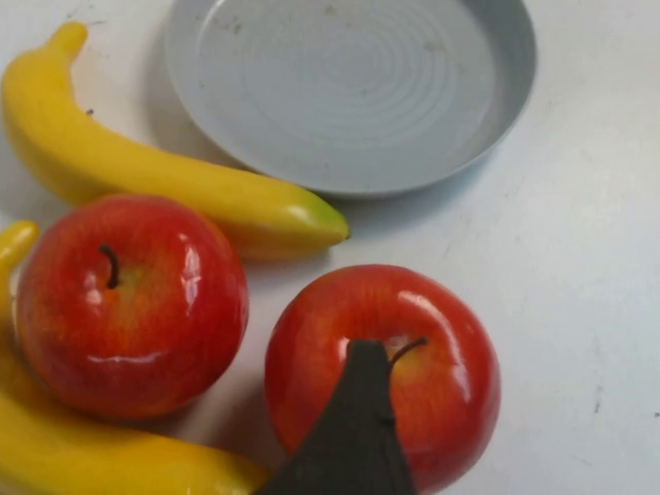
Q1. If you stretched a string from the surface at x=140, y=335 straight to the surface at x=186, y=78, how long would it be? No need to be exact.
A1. 17cm.

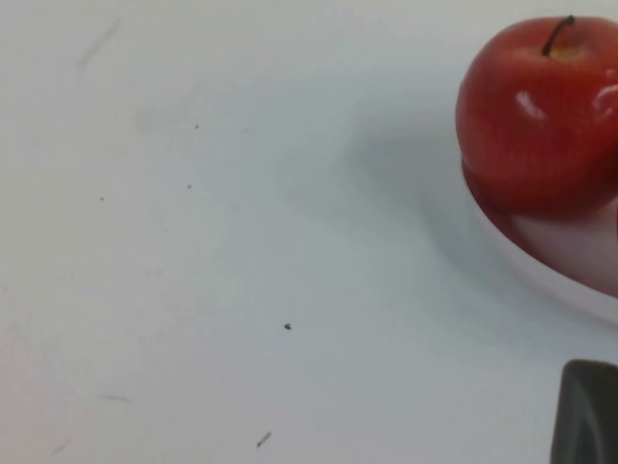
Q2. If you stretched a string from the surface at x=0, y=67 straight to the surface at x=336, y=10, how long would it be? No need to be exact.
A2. 21cm.

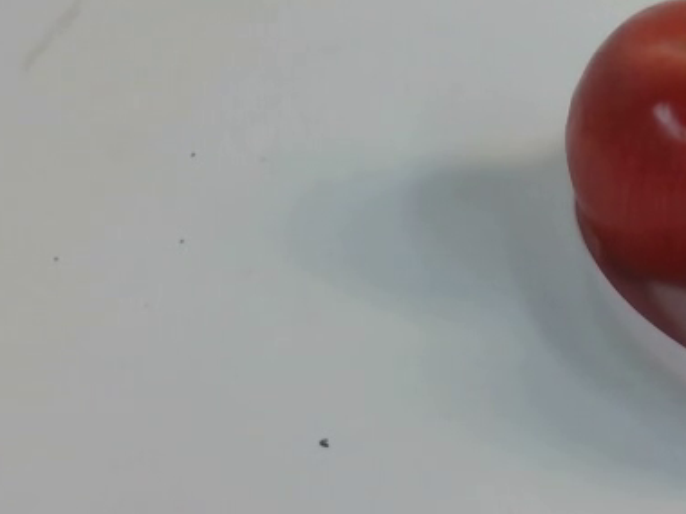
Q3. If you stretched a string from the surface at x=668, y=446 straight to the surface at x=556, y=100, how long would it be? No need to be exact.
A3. 18cm.

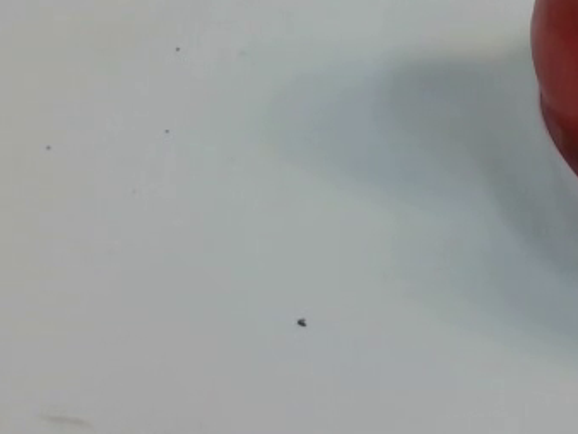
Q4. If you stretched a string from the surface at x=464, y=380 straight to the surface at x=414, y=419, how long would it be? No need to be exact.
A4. 2cm.

